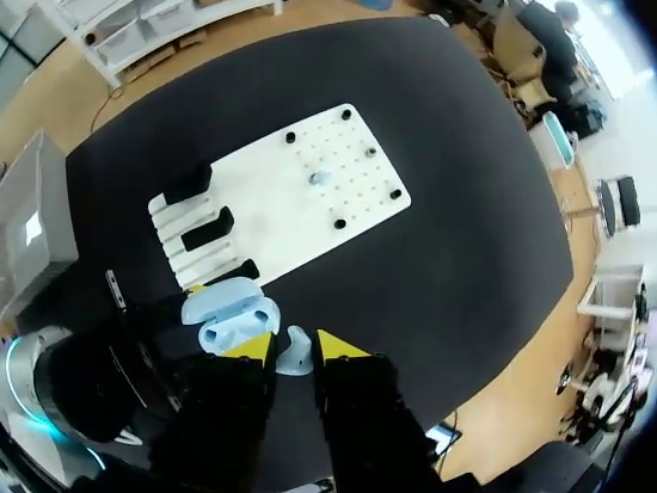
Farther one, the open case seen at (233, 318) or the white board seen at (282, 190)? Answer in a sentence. Of the open case seen at (233, 318) and the white board seen at (282, 190), the one farther from the camera is the white board.
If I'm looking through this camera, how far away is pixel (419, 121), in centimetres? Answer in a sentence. Along the camera's viewing axis, pixel (419, 121) is 32.1 cm out.
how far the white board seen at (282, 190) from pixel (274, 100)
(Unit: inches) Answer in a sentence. The direct distance between the white board seen at (282, 190) and pixel (274, 100) works out to 5.2 in.
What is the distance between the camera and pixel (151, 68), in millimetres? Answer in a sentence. In camera coordinates, pixel (151, 68) has a depth of 974 mm.
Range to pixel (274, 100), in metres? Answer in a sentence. The range from the camera to pixel (274, 100) is 0.292 m.
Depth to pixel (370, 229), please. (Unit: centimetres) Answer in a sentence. The camera is separated from pixel (370, 229) by 29.9 cm.
